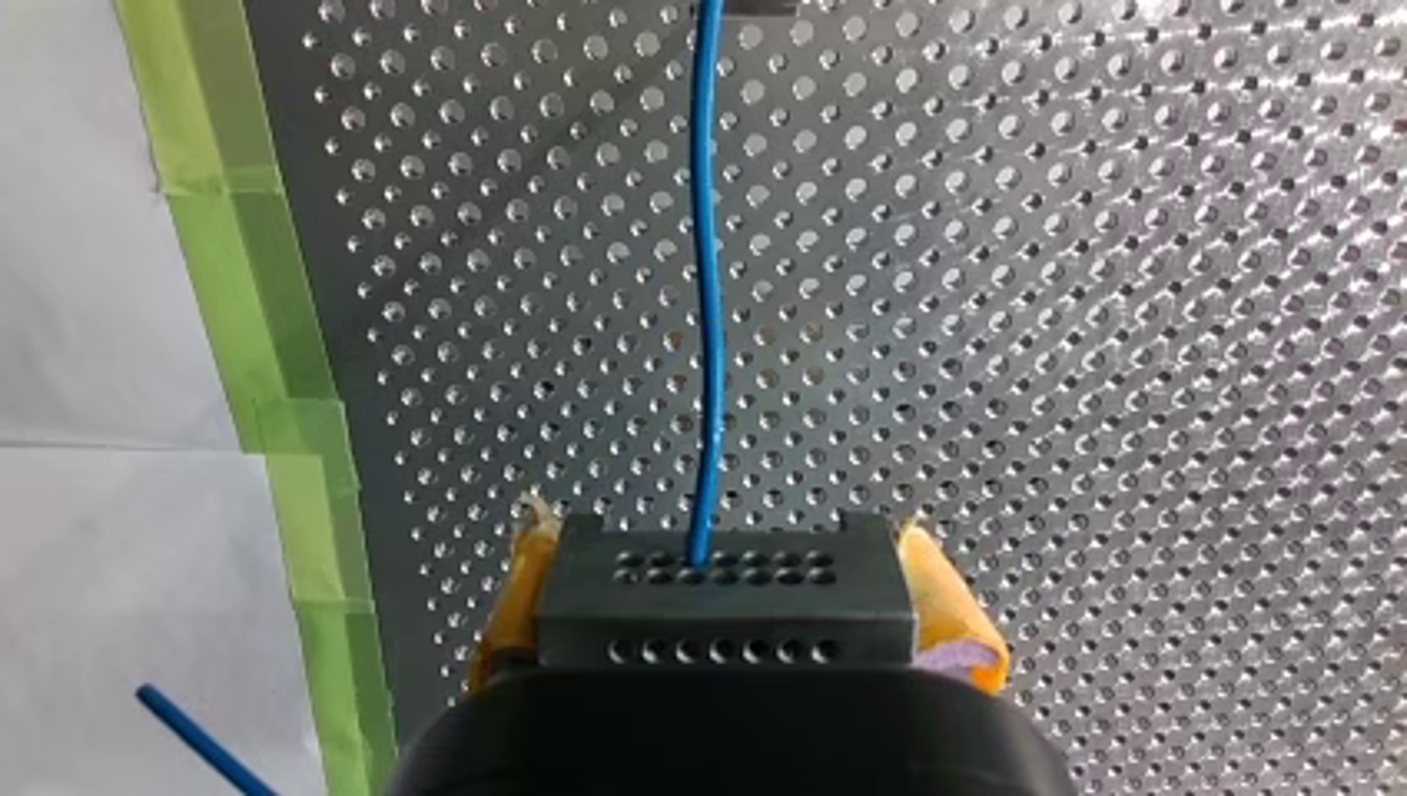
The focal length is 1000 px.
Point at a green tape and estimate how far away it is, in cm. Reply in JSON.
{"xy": [187, 34], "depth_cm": 39.0}
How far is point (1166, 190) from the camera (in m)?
0.404
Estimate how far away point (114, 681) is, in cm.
53.2
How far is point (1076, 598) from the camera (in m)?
0.484
